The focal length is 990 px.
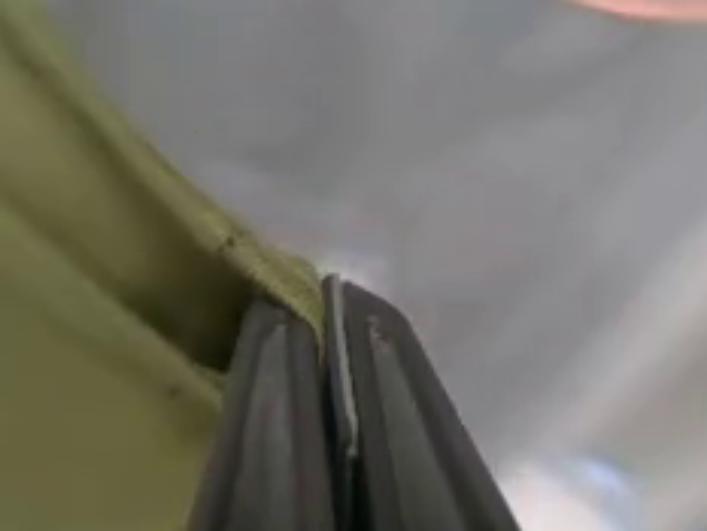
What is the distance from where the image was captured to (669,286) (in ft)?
4.03

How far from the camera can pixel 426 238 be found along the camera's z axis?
141.3 centimetres

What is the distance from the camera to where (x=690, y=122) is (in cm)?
113.6

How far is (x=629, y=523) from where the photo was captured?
4.378ft

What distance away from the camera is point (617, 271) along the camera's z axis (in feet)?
4.14

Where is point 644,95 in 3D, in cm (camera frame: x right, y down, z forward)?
(31.8, -18.6, 114.7)

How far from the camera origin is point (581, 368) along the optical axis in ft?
4.45

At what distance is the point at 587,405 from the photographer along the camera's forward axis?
1365 mm

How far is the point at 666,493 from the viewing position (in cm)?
129.9

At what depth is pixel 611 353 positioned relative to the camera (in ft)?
4.30
